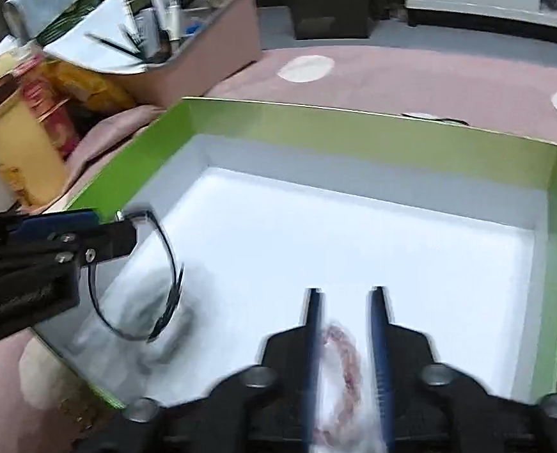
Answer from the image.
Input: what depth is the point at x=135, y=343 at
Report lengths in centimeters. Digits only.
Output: 23.9
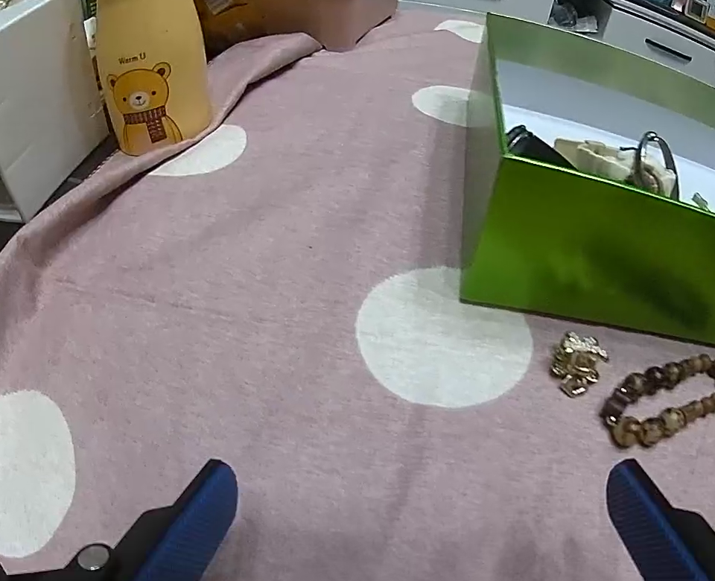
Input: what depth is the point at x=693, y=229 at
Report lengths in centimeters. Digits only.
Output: 13.3
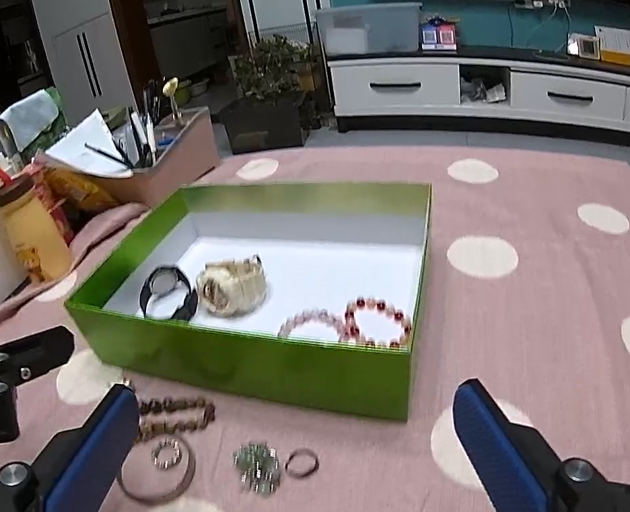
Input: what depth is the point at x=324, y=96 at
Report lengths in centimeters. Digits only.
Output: 203.9
